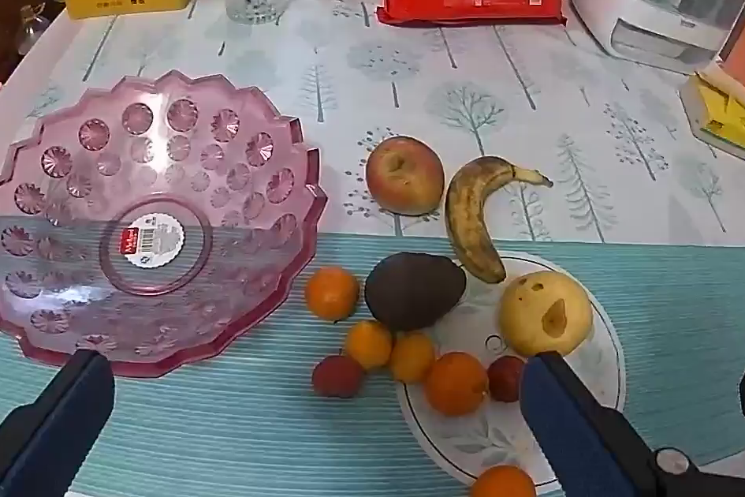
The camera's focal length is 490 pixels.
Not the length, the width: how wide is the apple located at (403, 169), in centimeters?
6.5 centimeters
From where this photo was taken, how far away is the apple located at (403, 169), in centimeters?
38.2 centimeters
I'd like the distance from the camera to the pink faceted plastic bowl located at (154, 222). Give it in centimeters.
40.2 centimeters
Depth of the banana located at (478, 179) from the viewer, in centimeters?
40.7 centimeters
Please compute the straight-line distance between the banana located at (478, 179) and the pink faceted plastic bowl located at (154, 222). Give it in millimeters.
283 millimeters
